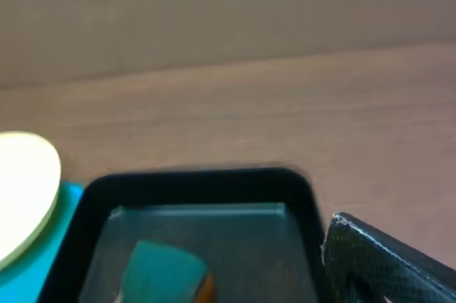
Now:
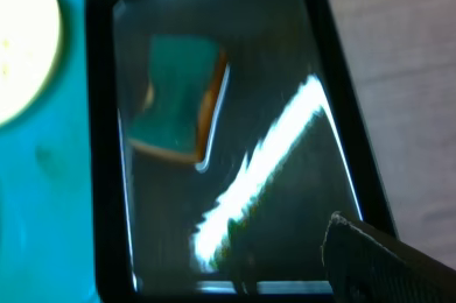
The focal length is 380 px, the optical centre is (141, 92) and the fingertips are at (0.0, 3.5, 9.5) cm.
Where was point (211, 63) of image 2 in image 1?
[195, 281]
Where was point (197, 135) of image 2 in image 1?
out of view
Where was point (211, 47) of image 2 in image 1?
[198, 265]
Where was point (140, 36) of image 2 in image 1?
[127, 239]
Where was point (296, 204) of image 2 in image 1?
out of view
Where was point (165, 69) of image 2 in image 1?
[140, 281]
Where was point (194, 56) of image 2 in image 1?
[177, 270]
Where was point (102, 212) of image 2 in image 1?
out of view
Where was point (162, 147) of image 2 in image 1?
out of view
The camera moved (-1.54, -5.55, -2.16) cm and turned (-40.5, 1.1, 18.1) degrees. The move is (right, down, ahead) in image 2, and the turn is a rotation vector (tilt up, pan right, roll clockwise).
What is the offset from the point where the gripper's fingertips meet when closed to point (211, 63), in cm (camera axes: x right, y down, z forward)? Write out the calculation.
Match in image 1: (195, 281)
Lens distortion: small
With the camera's turn undone = (195, 281) rotated by (40.5, -1.1, -18.1) degrees = (195, -22)
Shift in y = -22 - 63 = -85 px
Pixels from centre = -22 - 92 = -114 px
Depth = (focal length * move down - pixels from centre * move ahead) / shift = (380 * (-5.55) - (-114) * (-2.16)) / (-85) = (-2109 - 246.24) / (-85) = -2355.24 / (-85) = 27.7 cm
Right of the camera = (x - centre x) * depth / focal length = (211 - 141) * 27.7 / 380 = 5.1 cm
Down from the camera = (y - centre y) * depth / focal length = (63 - 92) * 27.7 / 380 = -2.1 cm
From the fingertips = (right, down, depth) - fingertips = (5.1, -2.1, 27.7) - (0.0, 3.5, 9.5) = (5.1, -5.6, 18.2) cm
Between the fingers? no
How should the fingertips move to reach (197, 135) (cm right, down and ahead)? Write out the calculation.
Match in image 1: out of view, so can't triangulate
Depth ≈ 27.9 cm
Right of the camera = (x - centre x) * depth / focal length = (197 - 141) * 27.9 / 380 = 4.1 cm
Down from the camera = (y - centre y) * depth / focal length = (135 - 92) * 27.9 / 380 = 3.2 cm
From the fingertips = (right, down, depth) - fingertips = (4.1, 3.2, 27.9) - (0.0, 3.5, 9.5) = (4.1, -0.3, 18.4) cm
Between the fingers? no
